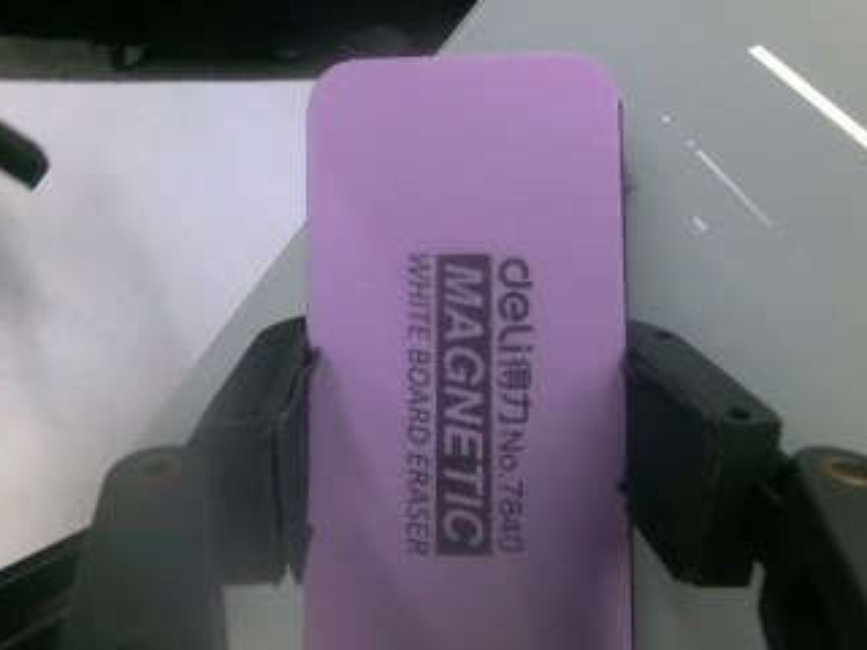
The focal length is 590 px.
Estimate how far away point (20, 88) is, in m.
0.382
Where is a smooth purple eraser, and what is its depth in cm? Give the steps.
Position in the image: (470, 521)
Edges: (323, 352), (621, 352)
Size in the image = 621 − 323 = 298 px
Actual size ≈ 4.4 cm
Distance from the camera = focal length × actual size / size in the image = 590 × 4.4 / 298 = 8.7 cm
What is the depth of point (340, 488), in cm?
8.8
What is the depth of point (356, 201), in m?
0.089
